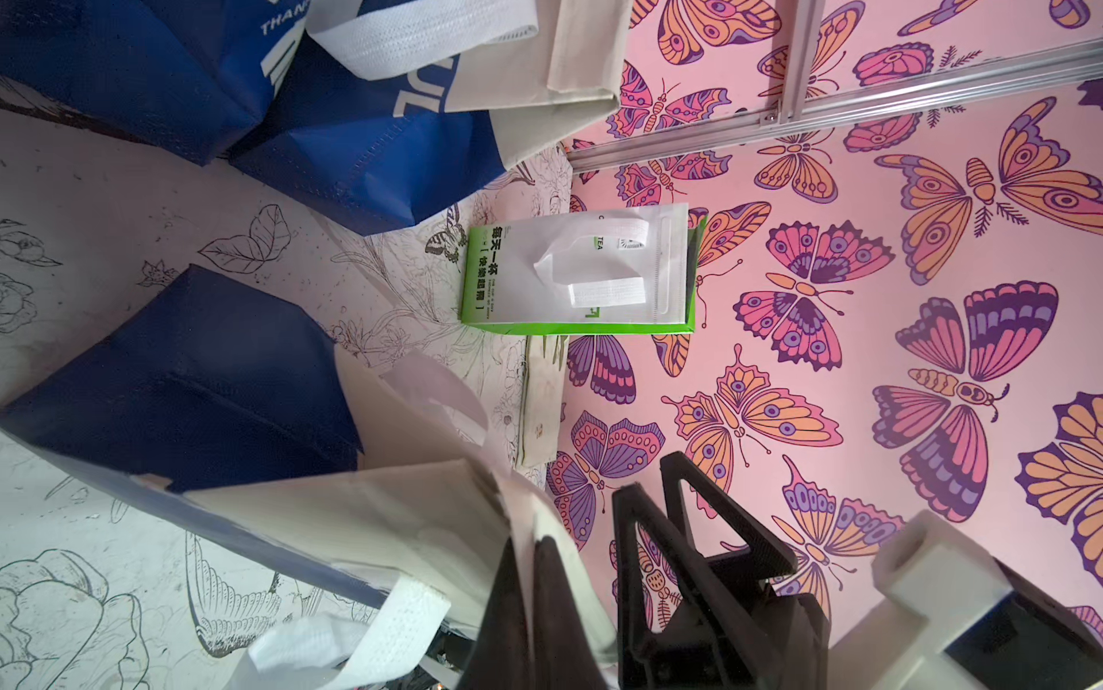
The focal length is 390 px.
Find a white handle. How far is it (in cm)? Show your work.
Location: (396, 39)
Endpoints: (315, 39), (515, 39)
Span in the image = 515 - 315 = 200 px
True span ≈ 10.6 cm
Distance from the camera = focal length × true span / span in the image = 390 × 10.6 / 200 = 20.7 cm
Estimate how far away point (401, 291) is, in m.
0.415
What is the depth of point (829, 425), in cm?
58.2
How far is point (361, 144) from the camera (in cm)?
24.2
